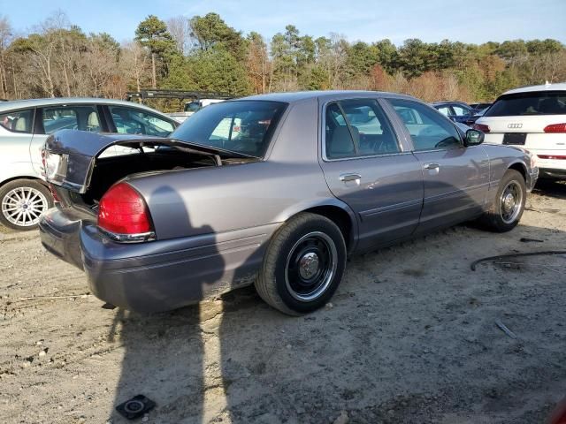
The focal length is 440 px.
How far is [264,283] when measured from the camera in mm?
2982

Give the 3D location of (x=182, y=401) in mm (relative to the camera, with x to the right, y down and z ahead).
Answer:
(-532, 1005, 2348)

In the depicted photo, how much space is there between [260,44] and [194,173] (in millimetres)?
47927

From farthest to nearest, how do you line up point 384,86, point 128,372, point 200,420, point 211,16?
point 211,16 > point 384,86 > point 128,372 > point 200,420

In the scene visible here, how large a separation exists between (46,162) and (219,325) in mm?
1709

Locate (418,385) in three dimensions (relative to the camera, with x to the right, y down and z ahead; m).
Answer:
(0.75, 0.96, 2.46)

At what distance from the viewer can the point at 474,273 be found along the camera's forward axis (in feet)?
13.1

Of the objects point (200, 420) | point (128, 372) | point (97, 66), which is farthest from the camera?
point (97, 66)

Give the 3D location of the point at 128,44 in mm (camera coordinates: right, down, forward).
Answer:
(-14557, -15809, 41781)

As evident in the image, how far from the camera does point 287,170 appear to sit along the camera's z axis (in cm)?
298

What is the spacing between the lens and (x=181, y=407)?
2.30 metres

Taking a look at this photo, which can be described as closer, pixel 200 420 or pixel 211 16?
pixel 200 420

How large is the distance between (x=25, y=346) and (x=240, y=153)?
191 cm

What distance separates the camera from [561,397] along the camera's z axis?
92.3 inches

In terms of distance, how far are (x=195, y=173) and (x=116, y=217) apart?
20.2 inches

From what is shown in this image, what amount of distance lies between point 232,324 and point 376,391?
1138 millimetres

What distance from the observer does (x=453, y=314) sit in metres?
3.25

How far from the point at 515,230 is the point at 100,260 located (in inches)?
185

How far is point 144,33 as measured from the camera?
47.2 metres

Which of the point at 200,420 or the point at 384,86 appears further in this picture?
the point at 384,86

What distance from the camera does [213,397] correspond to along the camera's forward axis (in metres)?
2.37

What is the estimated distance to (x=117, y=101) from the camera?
6047 millimetres

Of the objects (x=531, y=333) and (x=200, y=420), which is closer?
(x=200, y=420)
